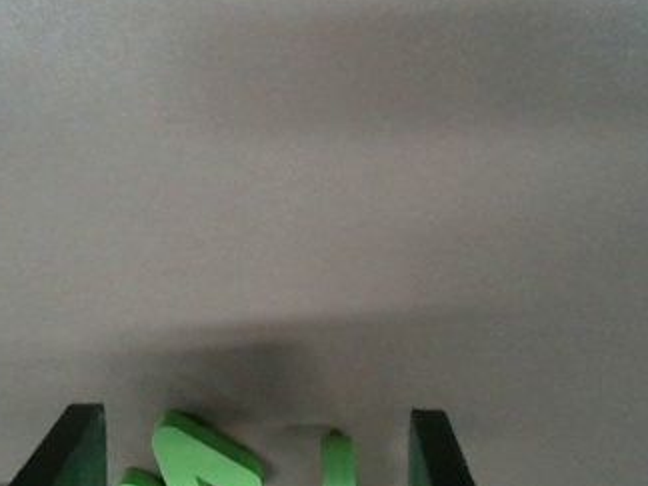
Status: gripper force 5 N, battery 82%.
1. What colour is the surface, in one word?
Grey
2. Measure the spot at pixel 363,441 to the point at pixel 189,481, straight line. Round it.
0.05 m.
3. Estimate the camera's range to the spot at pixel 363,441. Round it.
0.21 m.
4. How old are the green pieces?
Can't tell from the photo.
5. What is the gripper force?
The gripper force is 5 N.
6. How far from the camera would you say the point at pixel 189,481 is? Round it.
0.21 m.
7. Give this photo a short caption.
Green pieces between dark gripper fingers
